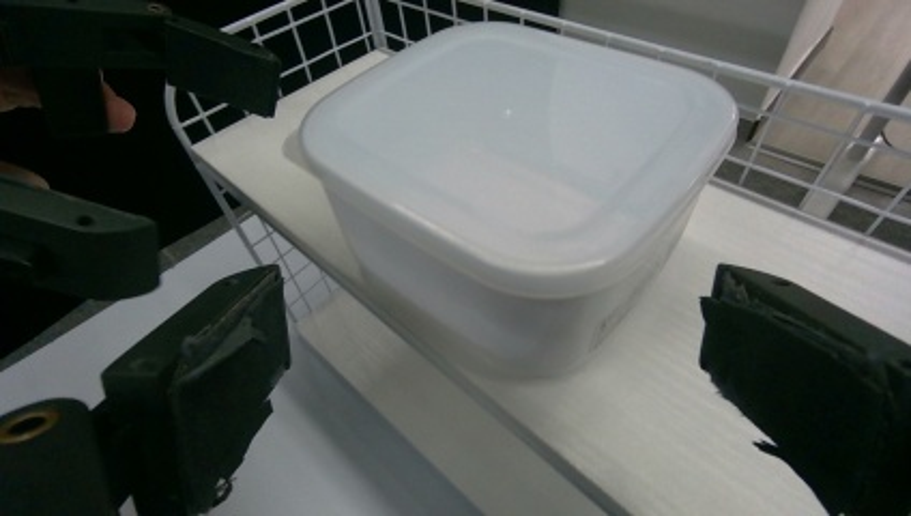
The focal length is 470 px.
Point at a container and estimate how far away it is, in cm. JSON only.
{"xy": [516, 162], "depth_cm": 14.2}
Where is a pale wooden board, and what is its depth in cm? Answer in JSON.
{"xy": [647, 420], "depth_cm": 14.8}
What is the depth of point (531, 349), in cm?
14.6
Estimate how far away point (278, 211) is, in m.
0.229
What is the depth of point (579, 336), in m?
0.143
